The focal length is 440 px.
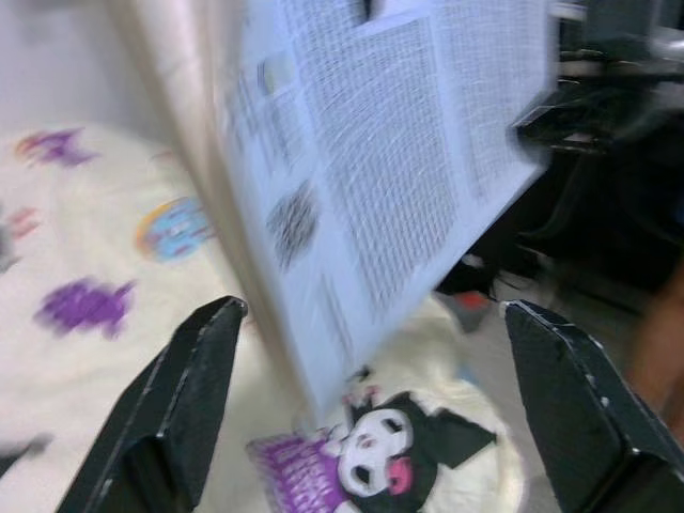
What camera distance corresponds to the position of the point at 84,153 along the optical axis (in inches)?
34.48

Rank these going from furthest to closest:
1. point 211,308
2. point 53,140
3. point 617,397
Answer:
1. point 53,140
2. point 211,308
3. point 617,397

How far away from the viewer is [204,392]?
0.272ft

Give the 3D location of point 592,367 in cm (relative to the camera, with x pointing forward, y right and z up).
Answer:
(7.9, 4.5, -2.1)

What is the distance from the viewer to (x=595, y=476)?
0.236ft

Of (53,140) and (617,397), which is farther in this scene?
(53,140)

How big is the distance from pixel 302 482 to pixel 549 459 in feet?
1.244

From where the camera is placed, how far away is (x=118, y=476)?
0.202 ft

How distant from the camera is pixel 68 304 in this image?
0.582m

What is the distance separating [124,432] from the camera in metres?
0.067

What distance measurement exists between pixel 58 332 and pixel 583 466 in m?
0.595

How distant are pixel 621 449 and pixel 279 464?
416mm

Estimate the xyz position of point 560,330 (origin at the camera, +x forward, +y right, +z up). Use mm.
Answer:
(90, 44, -16)

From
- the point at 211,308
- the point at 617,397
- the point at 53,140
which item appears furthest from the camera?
the point at 53,140

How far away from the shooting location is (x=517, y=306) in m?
0.109

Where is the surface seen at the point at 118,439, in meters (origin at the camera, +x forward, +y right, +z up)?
(0.066, -0.034, -0.028)

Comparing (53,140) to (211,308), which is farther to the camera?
(53,140)

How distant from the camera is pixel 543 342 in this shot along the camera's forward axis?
93 mm

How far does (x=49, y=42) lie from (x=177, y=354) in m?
1.001

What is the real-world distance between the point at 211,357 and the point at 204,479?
22 mm

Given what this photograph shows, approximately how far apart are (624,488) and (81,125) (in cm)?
103.4

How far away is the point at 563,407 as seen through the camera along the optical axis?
0.082 m
